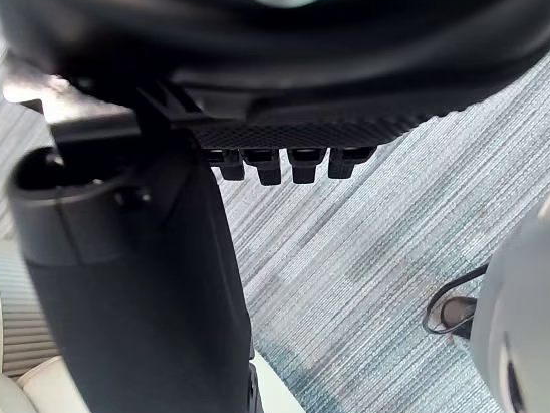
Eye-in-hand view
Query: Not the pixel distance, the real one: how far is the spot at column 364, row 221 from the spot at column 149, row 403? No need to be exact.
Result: 59 cm
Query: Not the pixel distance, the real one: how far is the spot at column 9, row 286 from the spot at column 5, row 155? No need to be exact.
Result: 85 cm
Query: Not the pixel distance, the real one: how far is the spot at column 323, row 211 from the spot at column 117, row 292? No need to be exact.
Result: 61 cm
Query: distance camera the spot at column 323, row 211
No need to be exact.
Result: 65 cm
